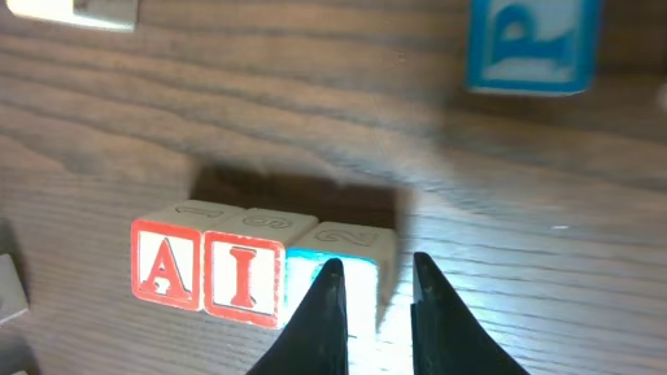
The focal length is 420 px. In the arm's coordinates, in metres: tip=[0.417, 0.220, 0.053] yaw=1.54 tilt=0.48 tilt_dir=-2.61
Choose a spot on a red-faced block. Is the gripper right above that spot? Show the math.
Red-faced block: at (168, 232)
Spot straight below the gripper: (411, 231)
Offset right in the picture ≈ -0.079 m
Offset up in the picture ≈ 0.001 m
Picture right, in the arm's axes = (cos(yaw), sin(yaw)) = (cos(1.54), sin(1.54)) = (0.031, 1.000)
Picture up, in the arm's axes = (-sin(yaw), cos(yaw)) = (-1.000, 0.031)
Move = offset right * picture right + offset up * picture up = -0.079 * (0.031, 1.000) + 0.001 * (-1.000, 0.031) = (-0.003, -0.079) m
New position = tip + move = (0.417, 0.220) + (-0.003, -0.079) = (0.414, 0.141) m
Distance to move = sqrt((-0.003)^2 + (-0.079)^2) = 0.079 m
Lined up (within 0.02 m)? 0.079 >= 0.02, so no
